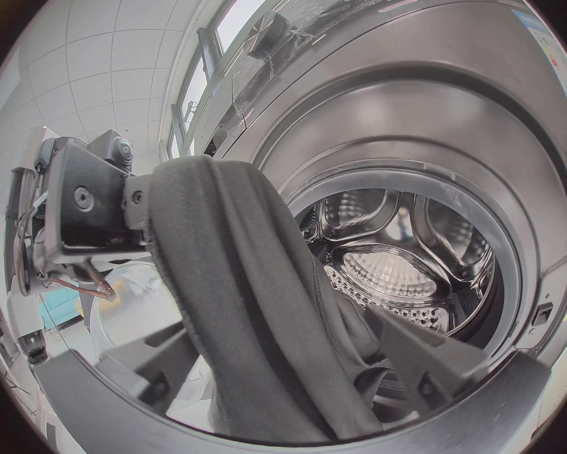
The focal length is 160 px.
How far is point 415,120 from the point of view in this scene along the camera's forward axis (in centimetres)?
7.8

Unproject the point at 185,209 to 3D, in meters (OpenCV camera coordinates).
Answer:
(-0.041, -0.007, 0.062)

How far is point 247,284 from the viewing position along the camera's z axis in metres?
0.070

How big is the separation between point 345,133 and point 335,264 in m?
0.481

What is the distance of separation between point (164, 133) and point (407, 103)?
13.203ft

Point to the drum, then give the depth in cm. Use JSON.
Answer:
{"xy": [390, 271], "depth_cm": 40.6}

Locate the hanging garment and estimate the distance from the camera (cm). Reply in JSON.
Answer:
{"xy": [240, 265], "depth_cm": 7.0}

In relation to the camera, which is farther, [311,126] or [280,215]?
[311,126]

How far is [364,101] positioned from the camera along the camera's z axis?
3.73 inches

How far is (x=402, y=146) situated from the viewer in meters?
0.092

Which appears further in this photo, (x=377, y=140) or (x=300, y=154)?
(x=300, y=154)

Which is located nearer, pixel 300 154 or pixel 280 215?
pixel 280 215

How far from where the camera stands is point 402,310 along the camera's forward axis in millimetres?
380

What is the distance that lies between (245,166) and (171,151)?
402.4 cm

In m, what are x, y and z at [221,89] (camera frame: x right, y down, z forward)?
(-0.100, -0.216, 0.198)

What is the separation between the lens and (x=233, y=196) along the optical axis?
74mm

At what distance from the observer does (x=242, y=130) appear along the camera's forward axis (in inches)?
7.35

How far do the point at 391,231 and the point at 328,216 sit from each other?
199mm

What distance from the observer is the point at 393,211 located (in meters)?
0.340
